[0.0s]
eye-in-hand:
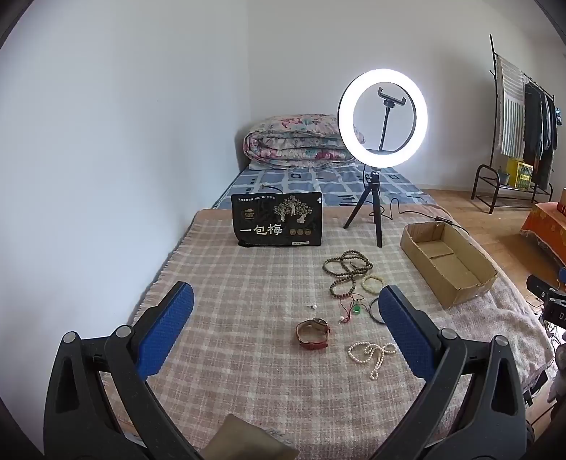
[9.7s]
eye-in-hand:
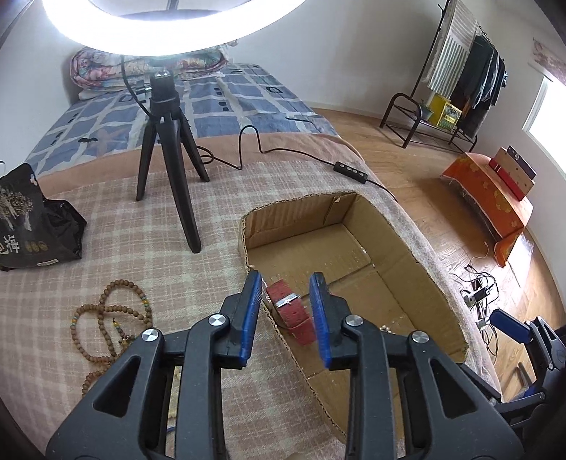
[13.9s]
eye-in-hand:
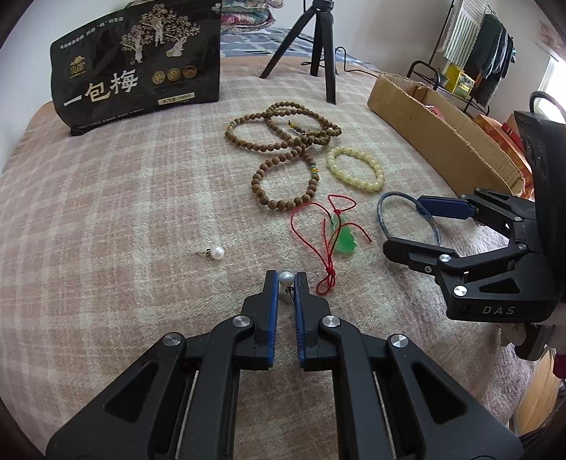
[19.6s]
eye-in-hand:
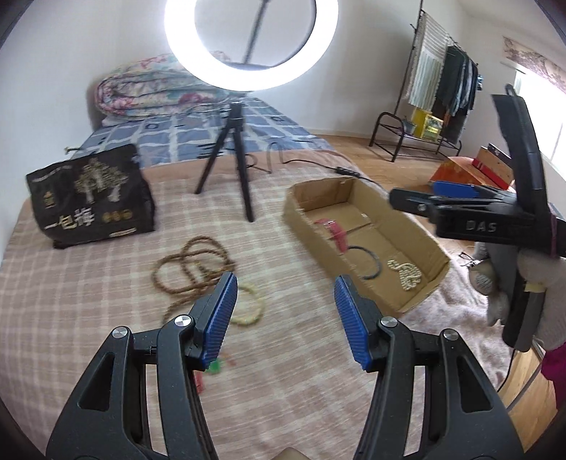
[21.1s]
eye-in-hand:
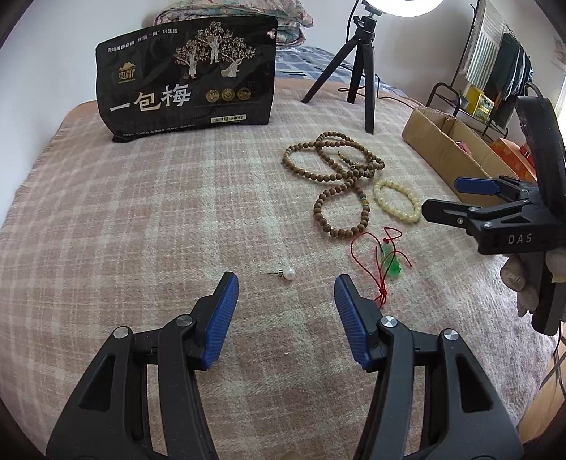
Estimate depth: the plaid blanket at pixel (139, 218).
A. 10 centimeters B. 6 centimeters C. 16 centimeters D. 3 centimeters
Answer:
C.
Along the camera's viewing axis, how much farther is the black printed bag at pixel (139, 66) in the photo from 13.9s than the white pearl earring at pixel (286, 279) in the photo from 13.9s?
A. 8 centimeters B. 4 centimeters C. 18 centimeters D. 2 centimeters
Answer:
B.
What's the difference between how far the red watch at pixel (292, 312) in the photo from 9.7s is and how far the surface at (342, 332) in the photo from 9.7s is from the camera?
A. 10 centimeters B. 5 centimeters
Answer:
A.
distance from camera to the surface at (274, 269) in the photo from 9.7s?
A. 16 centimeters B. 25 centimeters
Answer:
B.
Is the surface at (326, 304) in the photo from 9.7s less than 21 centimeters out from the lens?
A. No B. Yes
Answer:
B.
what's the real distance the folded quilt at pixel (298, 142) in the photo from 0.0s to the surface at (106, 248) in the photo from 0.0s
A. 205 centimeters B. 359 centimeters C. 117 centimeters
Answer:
C.
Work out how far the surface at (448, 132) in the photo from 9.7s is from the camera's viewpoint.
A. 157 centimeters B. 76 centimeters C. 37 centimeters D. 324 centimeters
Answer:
A.
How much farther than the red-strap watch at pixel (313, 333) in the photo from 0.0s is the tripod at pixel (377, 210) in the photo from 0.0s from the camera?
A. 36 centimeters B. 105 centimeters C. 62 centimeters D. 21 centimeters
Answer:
D.
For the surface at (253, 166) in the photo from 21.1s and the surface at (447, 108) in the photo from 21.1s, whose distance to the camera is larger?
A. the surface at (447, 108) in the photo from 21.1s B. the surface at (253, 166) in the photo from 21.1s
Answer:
A.
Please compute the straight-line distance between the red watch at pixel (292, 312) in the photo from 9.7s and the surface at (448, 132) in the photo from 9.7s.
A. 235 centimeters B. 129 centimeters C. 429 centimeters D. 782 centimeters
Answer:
A.
